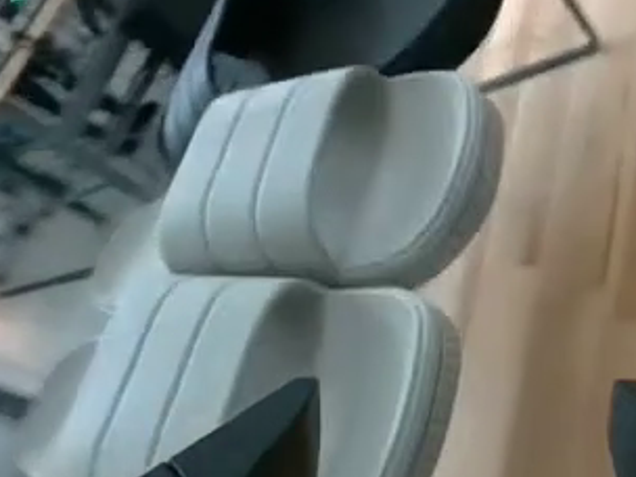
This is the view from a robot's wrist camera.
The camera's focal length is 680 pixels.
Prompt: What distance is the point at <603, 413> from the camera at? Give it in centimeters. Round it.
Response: Estimated at 33 centimeters.

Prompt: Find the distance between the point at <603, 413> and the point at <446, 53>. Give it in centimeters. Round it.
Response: 20 centimeters or so.

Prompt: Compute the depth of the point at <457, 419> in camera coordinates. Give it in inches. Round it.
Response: Maybe 16 inches.

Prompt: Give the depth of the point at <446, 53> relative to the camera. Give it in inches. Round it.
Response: About 11 inches.

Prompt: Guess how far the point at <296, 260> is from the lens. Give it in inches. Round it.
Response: It's roughly 9 inches from the lens.

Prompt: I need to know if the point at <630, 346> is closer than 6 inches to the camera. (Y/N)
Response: N

